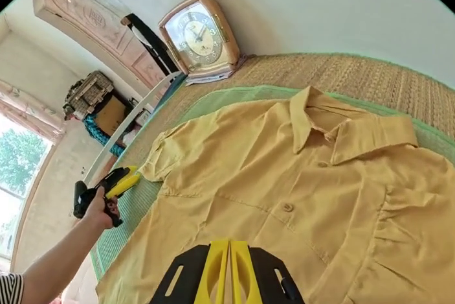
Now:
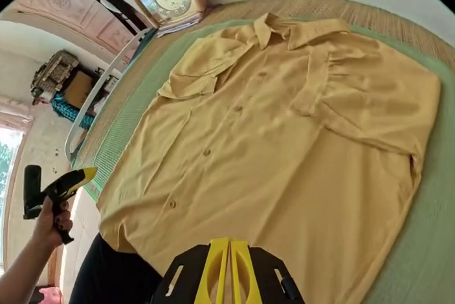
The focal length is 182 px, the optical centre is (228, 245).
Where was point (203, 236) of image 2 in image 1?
out of view
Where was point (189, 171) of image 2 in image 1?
out of view
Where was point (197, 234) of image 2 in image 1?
out of view
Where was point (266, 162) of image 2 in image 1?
out of view
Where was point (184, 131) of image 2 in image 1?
hidden
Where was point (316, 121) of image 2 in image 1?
out of view
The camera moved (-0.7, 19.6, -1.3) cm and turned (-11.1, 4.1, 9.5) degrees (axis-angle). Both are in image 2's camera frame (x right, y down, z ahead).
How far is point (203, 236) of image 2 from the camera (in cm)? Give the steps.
Same point in image 1: out of view, so can't triangulate
Depth: about 25.2 cm
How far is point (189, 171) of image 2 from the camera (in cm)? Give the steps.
Same point in image 1: out of view, so can't triangulate
Depth: about 27.4 cm
